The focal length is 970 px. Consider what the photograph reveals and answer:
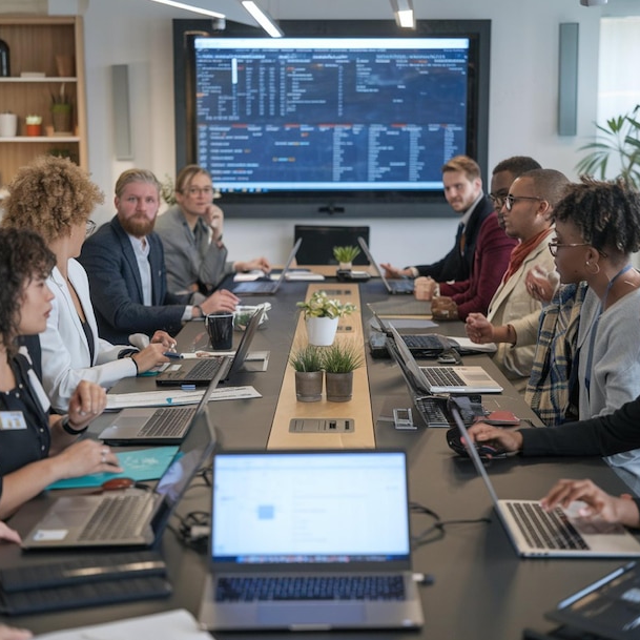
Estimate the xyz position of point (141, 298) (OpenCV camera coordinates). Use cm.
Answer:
(-81, -10, 443)

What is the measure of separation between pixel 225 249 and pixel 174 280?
391mm

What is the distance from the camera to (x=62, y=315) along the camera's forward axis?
118 inches

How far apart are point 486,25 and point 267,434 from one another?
5.34m

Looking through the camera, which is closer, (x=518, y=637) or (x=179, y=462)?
(x=518, y=637)

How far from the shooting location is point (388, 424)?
2.45 meters

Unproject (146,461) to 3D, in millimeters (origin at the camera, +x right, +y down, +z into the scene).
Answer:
(-377, 308, 2112)

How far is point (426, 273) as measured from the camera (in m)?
5.84

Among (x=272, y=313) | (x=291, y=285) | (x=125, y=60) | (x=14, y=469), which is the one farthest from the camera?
(x=125, y=60)

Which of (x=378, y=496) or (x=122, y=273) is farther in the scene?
(x=122, y=273)

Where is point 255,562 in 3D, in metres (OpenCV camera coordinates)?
(-0.10, 0.37, 1.48)

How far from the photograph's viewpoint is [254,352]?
3333 millimetres

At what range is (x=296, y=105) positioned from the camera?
713 centimetres

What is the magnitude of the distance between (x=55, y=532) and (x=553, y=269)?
2.48 metres

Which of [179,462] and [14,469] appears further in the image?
[14,469]

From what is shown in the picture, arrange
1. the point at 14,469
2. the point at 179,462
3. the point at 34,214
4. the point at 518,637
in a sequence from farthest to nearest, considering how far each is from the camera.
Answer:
the point at 34,214, the point at 14,469, the point at 179,462, the point at 518,637

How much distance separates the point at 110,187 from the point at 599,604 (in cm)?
640

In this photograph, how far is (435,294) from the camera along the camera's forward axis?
4.91 m

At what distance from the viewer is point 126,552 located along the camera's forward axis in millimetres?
1650

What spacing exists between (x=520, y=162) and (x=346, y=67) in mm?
2907

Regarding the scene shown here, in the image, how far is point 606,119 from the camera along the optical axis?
7.10 metres

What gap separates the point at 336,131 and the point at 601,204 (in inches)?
185

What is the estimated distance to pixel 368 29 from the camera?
6.97 metres
